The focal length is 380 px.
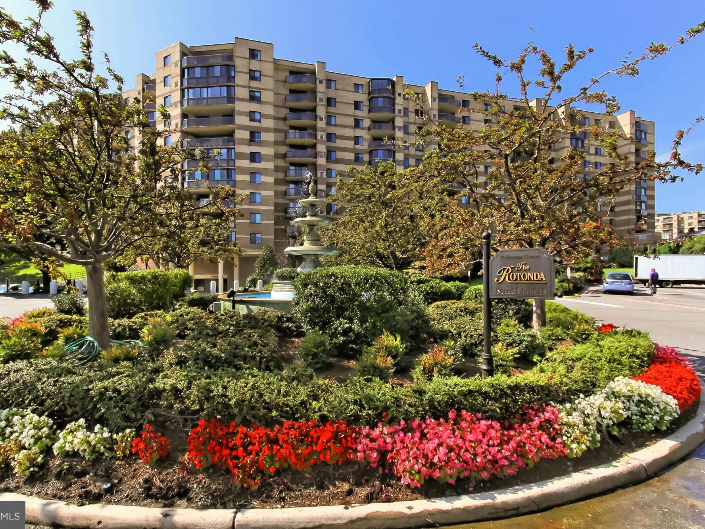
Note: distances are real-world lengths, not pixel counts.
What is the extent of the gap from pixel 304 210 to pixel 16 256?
31589mm

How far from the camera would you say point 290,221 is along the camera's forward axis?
1619 inches

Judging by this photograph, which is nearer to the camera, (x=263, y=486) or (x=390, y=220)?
(x=263, y=486)

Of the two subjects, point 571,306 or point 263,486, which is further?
point 571,306

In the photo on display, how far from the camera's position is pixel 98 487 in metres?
3.22

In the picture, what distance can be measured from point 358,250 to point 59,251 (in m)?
12.2

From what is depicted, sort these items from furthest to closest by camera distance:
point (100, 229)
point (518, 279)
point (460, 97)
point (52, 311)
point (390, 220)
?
point (460, 97), point (390, 220), point (52, 311), point (100, 229), point (518, 279)

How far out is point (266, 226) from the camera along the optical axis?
39.7 meters

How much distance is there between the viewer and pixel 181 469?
3404mm

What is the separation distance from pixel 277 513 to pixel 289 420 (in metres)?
0.90

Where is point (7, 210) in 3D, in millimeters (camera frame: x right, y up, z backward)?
(-4080, 643, -4372)

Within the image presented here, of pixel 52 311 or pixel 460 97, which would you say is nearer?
pixel 52 311

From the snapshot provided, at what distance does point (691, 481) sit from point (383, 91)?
46569 millimetres

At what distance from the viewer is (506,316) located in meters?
9.18

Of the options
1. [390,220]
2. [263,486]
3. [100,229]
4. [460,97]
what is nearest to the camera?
[263,486]

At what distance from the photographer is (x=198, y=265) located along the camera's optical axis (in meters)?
38.6

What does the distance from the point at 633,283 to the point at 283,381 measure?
1222 inches

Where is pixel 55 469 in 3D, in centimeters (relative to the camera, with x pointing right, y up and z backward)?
(-272, -187, -340)

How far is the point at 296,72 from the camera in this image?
42795mm

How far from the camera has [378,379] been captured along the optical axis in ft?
14.5

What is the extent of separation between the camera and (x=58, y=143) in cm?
616

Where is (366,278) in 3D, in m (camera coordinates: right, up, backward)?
(0.24, -0.25, -6.75)

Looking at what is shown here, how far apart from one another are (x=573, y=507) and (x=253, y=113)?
41950 mm
